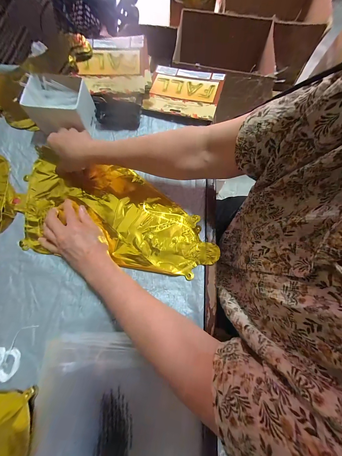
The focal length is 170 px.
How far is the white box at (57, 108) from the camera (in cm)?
39.9
